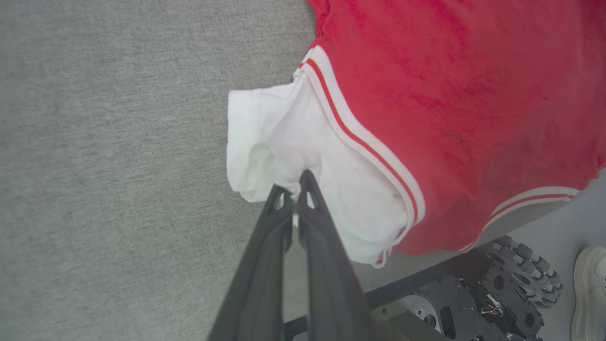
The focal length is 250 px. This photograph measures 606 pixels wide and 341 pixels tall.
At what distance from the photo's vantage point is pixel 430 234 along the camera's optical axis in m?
0.17

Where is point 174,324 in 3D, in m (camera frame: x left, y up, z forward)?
(0.076, -0.091, 0.145)

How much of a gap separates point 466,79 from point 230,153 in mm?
168

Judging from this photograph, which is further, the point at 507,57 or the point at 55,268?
the point at 507,57

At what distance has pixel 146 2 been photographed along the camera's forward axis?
131mm

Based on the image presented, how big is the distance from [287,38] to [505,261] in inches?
20.67

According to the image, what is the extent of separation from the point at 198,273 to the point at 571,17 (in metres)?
0.35

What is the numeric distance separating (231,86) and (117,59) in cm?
6.2

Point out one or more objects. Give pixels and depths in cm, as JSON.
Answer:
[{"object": "garment", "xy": [436, 86], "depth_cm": 16.2}]

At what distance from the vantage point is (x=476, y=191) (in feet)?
0.56

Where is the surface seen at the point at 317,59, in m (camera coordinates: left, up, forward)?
(-0.008, 0.064, 0.137)

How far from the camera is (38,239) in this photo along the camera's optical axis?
0.12 meters

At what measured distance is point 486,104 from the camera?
0.17 metres

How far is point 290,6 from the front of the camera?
14.8 cm

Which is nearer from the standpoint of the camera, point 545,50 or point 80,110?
point 80,110

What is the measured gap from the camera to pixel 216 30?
5.47 inches

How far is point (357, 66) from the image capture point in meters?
0.15
